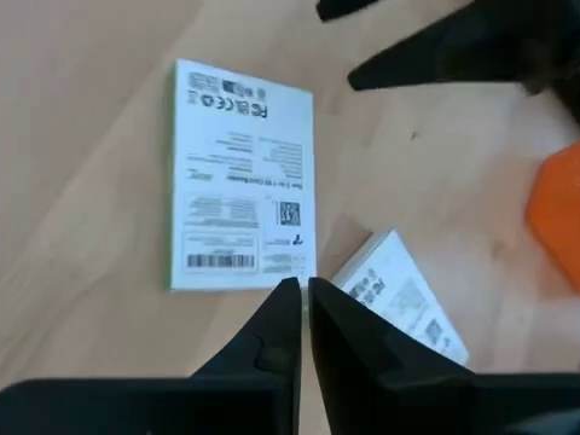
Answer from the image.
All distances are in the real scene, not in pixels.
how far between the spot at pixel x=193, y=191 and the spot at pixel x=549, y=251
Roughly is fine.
14 inches
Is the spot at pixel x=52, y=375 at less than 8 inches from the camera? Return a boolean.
True
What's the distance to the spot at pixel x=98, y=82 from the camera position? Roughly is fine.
7 inches
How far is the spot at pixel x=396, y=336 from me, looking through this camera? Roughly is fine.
3 inches
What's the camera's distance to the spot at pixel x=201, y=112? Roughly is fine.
8 inches
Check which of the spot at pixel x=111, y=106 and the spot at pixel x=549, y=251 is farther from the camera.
The spot at pixel x=549, y=251
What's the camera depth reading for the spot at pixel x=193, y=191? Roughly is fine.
8 inches
